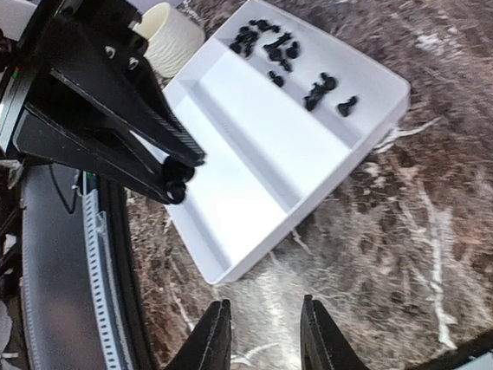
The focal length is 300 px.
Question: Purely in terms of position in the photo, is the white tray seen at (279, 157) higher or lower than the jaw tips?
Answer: Higher.

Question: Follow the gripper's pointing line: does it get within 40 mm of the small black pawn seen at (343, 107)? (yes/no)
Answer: No.

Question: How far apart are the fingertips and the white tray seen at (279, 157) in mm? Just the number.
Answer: 230

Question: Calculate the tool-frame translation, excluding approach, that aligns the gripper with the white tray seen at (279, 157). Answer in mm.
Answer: right 14, down 43

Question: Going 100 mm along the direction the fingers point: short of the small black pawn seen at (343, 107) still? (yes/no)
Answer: Yes.

